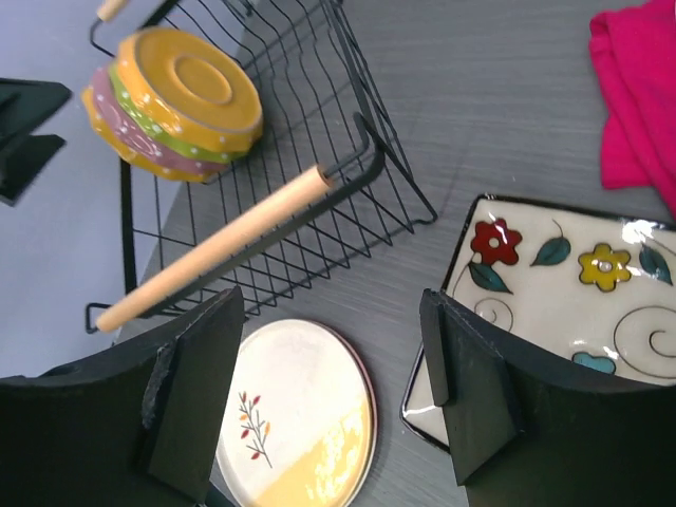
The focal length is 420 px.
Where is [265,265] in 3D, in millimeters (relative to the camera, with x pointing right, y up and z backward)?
(-95, -16, -531)

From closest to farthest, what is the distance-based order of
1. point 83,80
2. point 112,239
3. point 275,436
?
point 275,436
point 83,80
point 112,239

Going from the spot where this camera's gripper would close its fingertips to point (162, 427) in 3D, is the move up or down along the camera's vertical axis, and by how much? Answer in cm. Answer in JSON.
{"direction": "down", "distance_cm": 1.8}

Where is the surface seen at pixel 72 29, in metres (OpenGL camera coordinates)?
(-0.375, 0.314, -0.574)

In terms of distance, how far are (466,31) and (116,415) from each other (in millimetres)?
520

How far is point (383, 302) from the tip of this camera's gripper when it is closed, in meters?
0.29

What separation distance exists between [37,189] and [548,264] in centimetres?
66.8

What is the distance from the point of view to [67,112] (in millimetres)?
595

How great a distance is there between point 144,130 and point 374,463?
43.8 centimetres

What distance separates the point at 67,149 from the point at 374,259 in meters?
0.50

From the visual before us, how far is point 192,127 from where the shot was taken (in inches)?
18.76

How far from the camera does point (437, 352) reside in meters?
0.14

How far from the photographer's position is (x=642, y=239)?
0.939ft

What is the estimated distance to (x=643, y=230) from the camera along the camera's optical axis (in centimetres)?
28.6

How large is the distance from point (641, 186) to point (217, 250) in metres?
0.34

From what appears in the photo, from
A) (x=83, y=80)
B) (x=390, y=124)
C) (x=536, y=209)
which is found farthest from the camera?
(x=83, y=80)

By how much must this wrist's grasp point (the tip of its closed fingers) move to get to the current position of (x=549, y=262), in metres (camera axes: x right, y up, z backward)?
(0.166, 0.011, -0.170)

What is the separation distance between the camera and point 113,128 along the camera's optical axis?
1.568 ft

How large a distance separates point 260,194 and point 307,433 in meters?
0.31

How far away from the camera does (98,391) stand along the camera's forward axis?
63mm

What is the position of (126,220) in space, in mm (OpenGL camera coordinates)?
(-241, 37, -465)

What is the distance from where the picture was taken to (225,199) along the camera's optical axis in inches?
23.71

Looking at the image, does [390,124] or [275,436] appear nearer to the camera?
[275,436]

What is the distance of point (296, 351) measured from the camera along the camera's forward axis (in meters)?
0.47

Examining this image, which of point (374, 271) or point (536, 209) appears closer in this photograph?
point (536, 209)

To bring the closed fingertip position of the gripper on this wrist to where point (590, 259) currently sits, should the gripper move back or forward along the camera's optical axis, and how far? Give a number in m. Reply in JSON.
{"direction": "forward", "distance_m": 0.154}

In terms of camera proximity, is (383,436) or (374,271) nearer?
(383,436)
